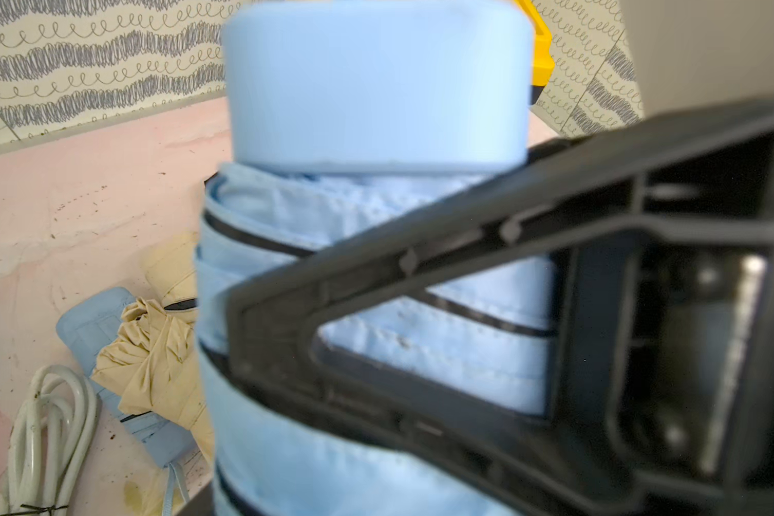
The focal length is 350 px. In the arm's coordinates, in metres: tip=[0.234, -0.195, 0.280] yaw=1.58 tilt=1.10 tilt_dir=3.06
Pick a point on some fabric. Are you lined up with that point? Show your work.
Fabric: pixel (276, 476)
Going straight down, the gripper lands at: (353, 511)
Offset right in the picture ≈ -0.028 m
Offset up in the picture ≈ -0.007 m (measured in the arm's xy plane; from this camera angle, the point appears above the landing spot)
Picture right, in the arm's axes = (cos(yaw), sin(yaw)) = (cos(1.58), sin(1.58)) = (-0.009, 1.000)
Picture up, in the arm's axes = (-sin(yaw), cos(yaw)) = (-1.000, -0.009)
Move = offset right × picture right + offset up × picture up = -0.028 × (-0.009, 1.000) + (-0.007) × (-1.000, -0.009) = (0.007, -0.028) m
Target = tip + move = (0.234, -0.195) + (0.007, -0.028) = (0.241, -0.223) m
Length of the move = √(0.007² + (-0.028)²) = 0.029 m
Lined up (within 0.02 m)? 0.029 ≥ 0.02, so no
